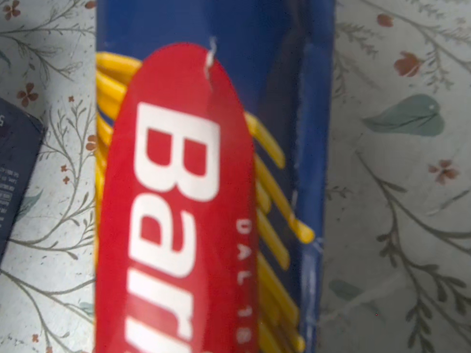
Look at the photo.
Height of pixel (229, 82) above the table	9.8 centimeters
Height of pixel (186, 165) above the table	10.2 centimeters
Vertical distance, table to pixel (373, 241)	0.0 centimeters
